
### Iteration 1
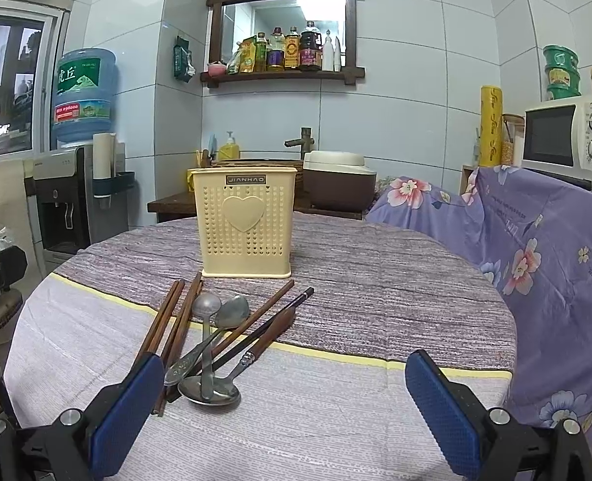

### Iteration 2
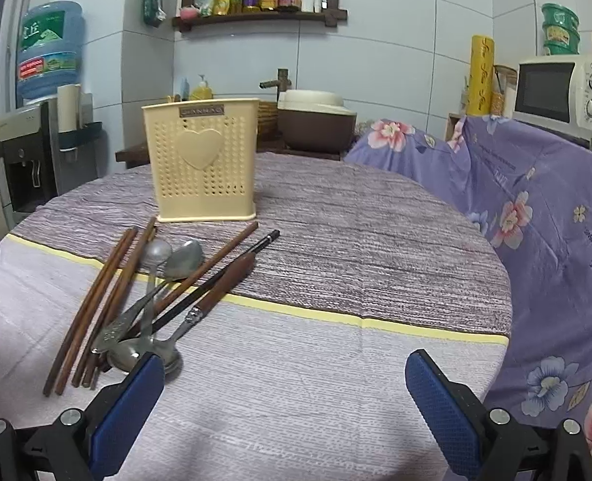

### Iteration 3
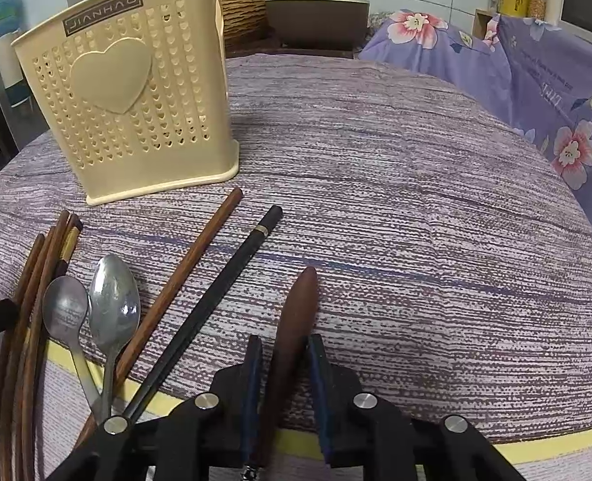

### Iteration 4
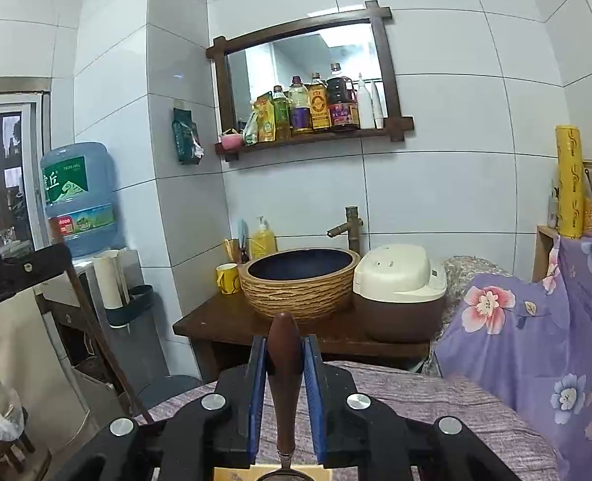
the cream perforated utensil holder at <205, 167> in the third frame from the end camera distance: 347 mm
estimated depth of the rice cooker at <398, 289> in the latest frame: 633 mm
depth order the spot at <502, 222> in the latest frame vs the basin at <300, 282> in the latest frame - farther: The spot at <502, 222> in the latest frame
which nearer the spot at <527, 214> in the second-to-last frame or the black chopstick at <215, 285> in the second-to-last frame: The black chopstick at <215, 285> in the second-to-last frame
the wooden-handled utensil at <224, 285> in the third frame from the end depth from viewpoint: 247 mm
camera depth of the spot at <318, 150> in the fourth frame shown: 1113 mm
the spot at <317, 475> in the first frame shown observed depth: 145 mm
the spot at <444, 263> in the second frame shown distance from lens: 312 mm
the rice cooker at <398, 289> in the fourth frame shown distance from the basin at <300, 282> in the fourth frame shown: 260 mm
